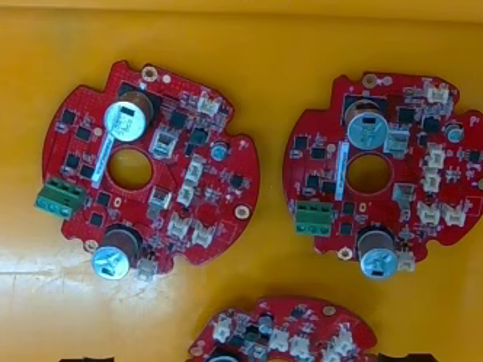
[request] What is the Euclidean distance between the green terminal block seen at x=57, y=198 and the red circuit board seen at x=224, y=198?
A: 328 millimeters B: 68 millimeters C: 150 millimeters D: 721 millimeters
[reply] B
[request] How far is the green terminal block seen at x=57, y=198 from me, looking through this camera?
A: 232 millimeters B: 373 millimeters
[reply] A
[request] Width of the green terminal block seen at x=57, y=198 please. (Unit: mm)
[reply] 17 millimeters
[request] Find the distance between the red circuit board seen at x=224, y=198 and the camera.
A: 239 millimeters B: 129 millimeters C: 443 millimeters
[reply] A
